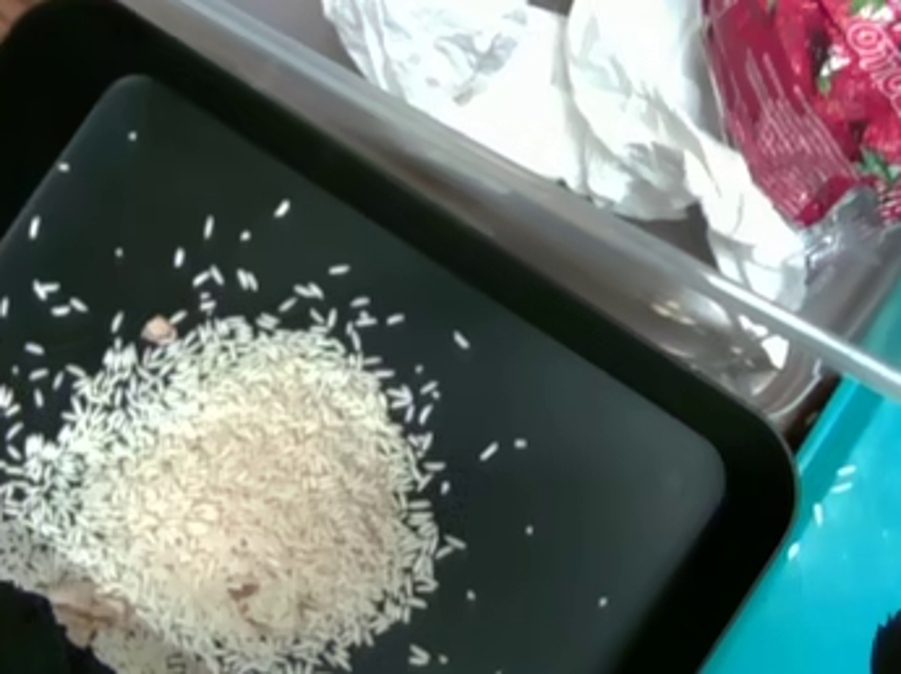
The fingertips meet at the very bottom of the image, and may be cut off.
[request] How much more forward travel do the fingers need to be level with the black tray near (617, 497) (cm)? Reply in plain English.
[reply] The approach-axis offset between the TCP and the black tray near (617, 497) is 14.5 cm.
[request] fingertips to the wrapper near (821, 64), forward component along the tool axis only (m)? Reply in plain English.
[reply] Looking down the gripper's axis, the fingertips are behind the wrapper near (821, 64) by 0.150 m.
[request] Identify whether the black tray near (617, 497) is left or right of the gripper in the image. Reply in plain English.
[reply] Relative to the end effector, the black tray near (617, 497) falls on the right.
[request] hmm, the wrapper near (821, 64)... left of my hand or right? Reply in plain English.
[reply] To center on the wrapper near (821, 64), the arm must translate right.
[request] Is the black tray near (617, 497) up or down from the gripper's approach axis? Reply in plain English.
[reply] For pointing at the black tray near (617, 497), the required vertical shift in the gripper frame is down.
